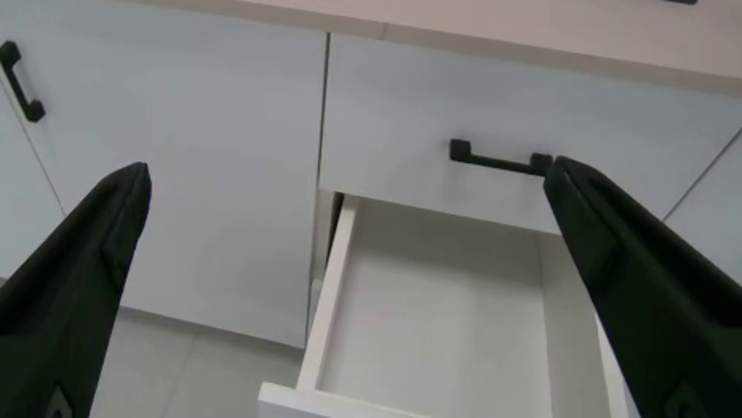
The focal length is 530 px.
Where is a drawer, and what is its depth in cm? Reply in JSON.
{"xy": [414, 98], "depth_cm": 51.3}
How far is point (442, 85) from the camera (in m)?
0.495
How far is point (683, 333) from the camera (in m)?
0.081
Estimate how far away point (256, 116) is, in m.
0.575
